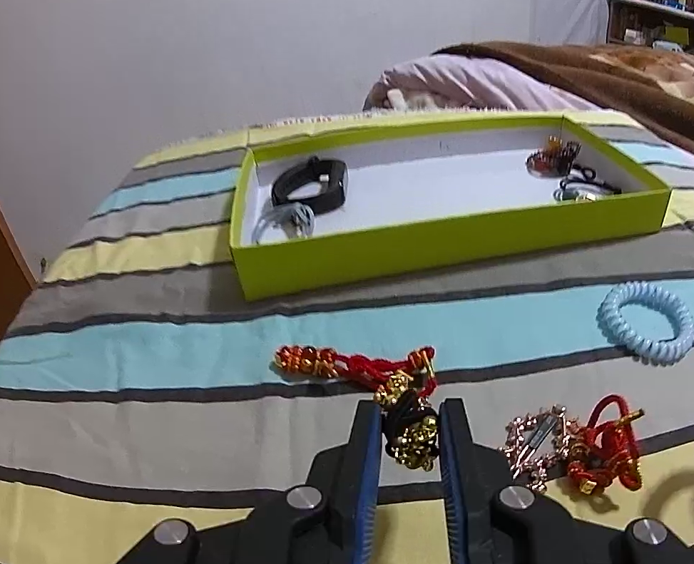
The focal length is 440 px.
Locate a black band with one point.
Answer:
(311, 183)

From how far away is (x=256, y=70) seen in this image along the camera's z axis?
119.0 centimetres

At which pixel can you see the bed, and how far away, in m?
(143, 322), 0.231 m

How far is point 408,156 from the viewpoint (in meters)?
0.349

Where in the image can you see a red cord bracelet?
(607, 448)

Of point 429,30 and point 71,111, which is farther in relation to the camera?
point 429,30

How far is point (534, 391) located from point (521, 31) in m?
1.905

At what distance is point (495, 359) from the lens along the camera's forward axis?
7.32 inches

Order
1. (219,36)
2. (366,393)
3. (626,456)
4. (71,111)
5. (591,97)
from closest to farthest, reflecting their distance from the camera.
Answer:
(626,456) → (366,393) → (591,97) → (71,111) → (219,36)

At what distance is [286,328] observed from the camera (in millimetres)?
217

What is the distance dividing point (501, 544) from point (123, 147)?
131.8 centimetres

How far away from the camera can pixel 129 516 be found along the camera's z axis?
0.469ft

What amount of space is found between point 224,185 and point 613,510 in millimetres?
352

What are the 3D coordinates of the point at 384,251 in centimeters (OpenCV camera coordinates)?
(1.9, -1.6, 22.5)

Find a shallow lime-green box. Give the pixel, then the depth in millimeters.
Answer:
(450, 240), 226 millimeters

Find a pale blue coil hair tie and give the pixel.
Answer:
(646,321)

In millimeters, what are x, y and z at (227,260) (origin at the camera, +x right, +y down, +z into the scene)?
(-76, -14, 271)

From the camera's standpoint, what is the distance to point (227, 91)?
118.1 centimetres

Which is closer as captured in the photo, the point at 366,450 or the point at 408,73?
the point at 366,450

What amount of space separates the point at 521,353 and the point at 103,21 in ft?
4.120

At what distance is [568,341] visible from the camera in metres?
0.187

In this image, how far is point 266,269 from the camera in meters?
0.223

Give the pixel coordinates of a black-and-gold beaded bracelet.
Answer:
[414,437]
